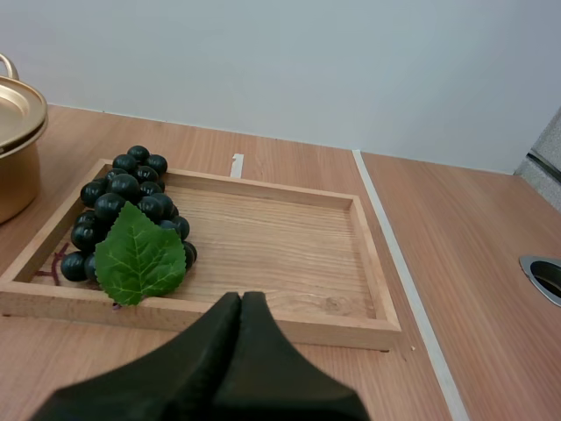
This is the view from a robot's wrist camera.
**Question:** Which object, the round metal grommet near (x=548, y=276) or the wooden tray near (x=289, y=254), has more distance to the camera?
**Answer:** round metal grommet

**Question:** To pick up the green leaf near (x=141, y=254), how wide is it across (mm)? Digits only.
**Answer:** 54

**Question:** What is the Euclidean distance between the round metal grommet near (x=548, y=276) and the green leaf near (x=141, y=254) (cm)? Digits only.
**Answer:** 38.6

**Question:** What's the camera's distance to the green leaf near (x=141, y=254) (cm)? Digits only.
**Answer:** 21.0

